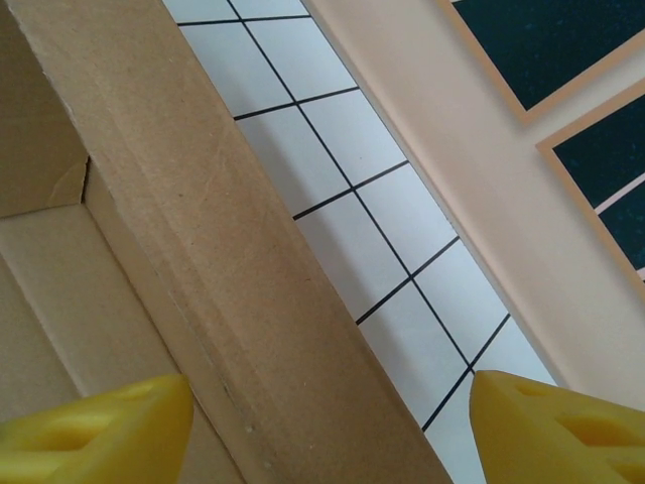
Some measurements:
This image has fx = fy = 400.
(1) Tell me which way, left or right, the TCP should go for the brown cardboard at x=43, y=156.
Solution: left
(2) how far till the fingertips are even with the brown cardboard at x=43, y=156
(Unit: cm)
Solution: 12.2 cm
(3) In the tool frame, what's the up-or-down component of the offset to the brown cardboard at x=43, y=156 from the tool axis? (Unit: cm)
Solution: up by 2.6 cm
